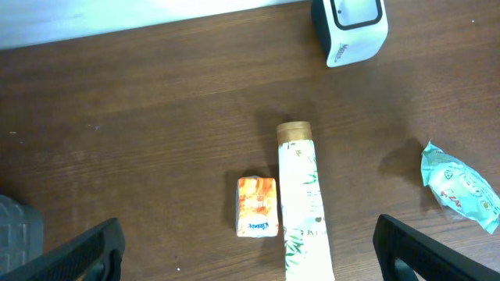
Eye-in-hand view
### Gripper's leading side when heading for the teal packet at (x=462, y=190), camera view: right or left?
Right

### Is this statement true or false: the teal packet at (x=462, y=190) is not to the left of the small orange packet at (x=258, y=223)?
True

